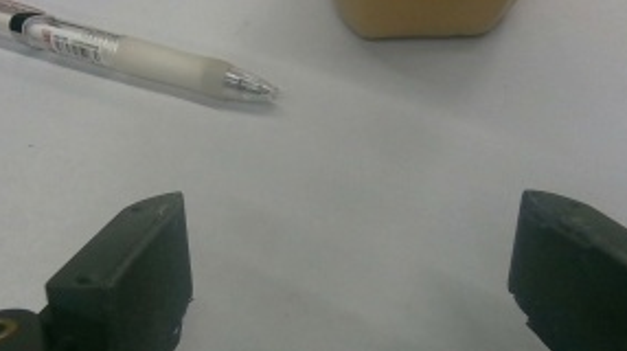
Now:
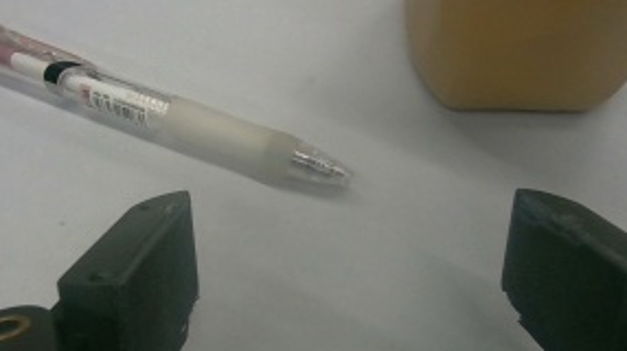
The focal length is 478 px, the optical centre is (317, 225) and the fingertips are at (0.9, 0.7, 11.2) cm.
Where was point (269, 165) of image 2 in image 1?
[206, 89]
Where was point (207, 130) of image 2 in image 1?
[152, 62]
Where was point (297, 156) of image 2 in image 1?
[229, 78]
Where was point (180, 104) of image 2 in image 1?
[128, 42]
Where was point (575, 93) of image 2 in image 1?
[466, 16]
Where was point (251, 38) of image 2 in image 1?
out of view
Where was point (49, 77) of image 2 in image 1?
[14, 27]
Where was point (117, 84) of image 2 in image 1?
[73, 29]
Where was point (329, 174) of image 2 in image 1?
[258, 91]
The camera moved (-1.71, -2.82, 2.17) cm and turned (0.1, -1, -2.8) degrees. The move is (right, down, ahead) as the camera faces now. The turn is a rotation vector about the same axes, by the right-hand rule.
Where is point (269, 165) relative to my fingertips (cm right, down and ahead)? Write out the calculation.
Same point in image 1: (206, 89)
Lens distortion: small
Corrected for the turn = (206, 89) rotated by (-0.1, 1, 2.8) degrees = (222, 85)
Shift in y = 85 - 165 = -80 px
Pixels from centre = 85 - 225 = -140 px
Depth = (focal length * move down - pixels from centre * move ahead) / shift = (478 * (-2.82) - (-140) * 2.17) / (-80) = (-1347.96 - (-303.8)) / (-80) = -1044.16 / (-80) = 13.1 cm
Right of the camera = (x - centre x) * depth / focal length = (269 - 317) * 13.1 / 478 = -1.3 cm
Down from the camera = (y - centre y) * depth / focal length = (165 - 225) * 13.1 / 478 = -1.6 cm
From the fingertips = (right, down, depth) - fingertips = (-1.3, -1.6, 13.1) - (0.9, 0.7, 11.2) = (-2.2, -2.3, 1.9) cm
Between the fingers? no
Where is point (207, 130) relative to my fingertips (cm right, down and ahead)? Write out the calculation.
Same point in image 1: (152, 62)
Lens distortion: small
Corrected for the turn = (152, 62) rotated by (-0.1, 1, 2.8) degrees = (169, 56)
Shift in y = 56 - 130 = -74 px
Pixels from centre = 56 - 225 = -169 px
Depth = (focal length * move down - pixels from centre * move ahead) / shift = (478 * (-2.82) - (-169) * 2.17) / (-74) = (-1347.96 - (-366.73)) / (-74) = -981.23 / (-74) = 13.3 cm
Right of the camera = (x - centre x) * depth / focal length = (207 - 317) * 13.3 / 478 = -3.1 cm
Down from the camera = (y - centre y) * depth / focal length = (130 - 225) * 13.3 / 478 = -2.6 cm
From the fingertips = (right, down, depth) - fingertips = (-3.1, -2.6, 13.3) - (0.9, 0.7, 11.2) = (-4.0, -3.3, 2.1) cm
Between the fingers? no
